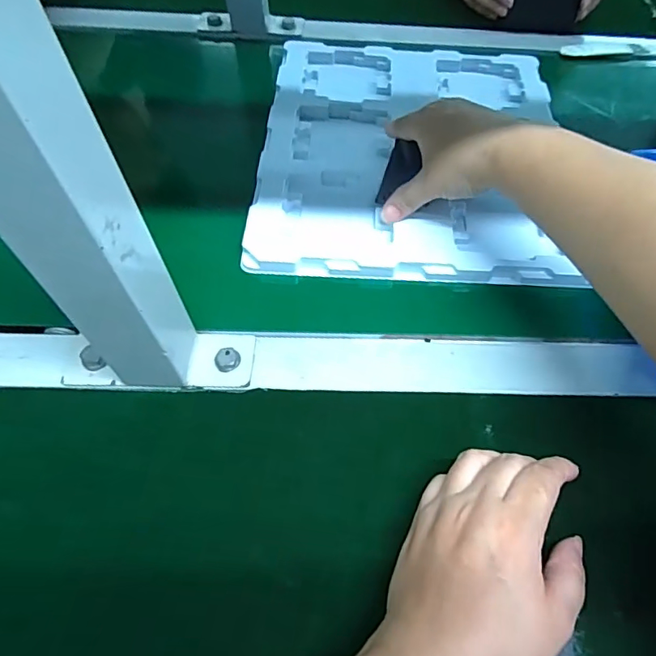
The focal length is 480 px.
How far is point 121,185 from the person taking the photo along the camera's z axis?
23.1cm

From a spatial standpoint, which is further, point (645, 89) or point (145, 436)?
point (645, 89)

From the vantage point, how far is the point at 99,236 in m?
0.215

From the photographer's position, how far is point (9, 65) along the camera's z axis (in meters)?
0.162

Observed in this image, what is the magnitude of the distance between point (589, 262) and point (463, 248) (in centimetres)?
13.7

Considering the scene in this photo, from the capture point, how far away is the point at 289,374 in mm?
327

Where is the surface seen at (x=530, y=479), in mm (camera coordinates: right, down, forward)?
(100, 74, 226)

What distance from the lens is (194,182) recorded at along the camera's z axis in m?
1.261

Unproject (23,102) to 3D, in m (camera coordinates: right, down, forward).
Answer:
(-0.096, -0.072, 0.168)

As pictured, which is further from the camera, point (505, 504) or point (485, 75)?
point (485, 75)

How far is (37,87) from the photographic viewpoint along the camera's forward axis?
0.175m

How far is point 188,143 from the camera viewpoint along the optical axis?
1202mm

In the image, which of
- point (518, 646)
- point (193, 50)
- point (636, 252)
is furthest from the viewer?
point (193, 50)

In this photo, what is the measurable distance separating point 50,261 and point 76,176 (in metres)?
0.046

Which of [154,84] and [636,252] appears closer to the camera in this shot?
[636,252]

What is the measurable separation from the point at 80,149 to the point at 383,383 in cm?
21.0

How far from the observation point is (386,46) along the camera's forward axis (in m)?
0.544

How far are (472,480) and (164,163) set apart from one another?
1157 mm

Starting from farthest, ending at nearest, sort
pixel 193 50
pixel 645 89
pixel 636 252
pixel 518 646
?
pixel 193 50, pixel 645 89, pixel 636 252, pixel 518 646

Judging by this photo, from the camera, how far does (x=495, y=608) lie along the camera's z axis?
0.624 ft

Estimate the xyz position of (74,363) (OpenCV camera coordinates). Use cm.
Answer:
(-16.3, 2.4, 33.3)

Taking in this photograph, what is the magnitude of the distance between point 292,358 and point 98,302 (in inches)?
5.04

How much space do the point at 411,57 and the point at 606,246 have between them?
15.61 inches
